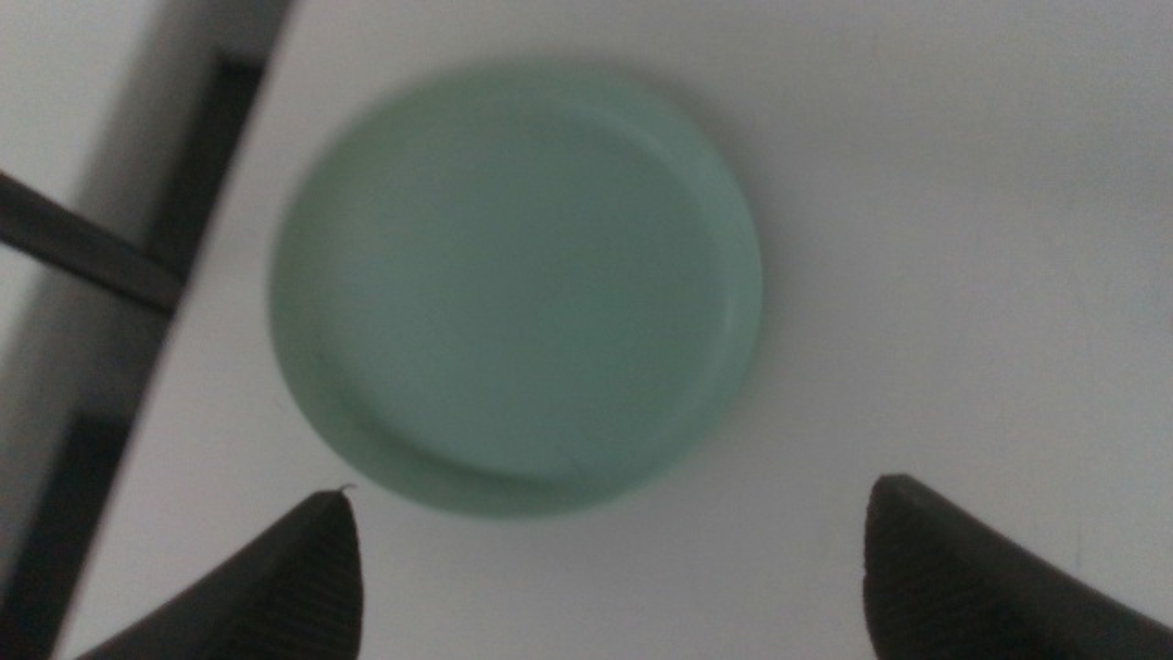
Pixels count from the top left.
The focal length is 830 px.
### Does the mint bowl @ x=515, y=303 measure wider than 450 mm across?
No.

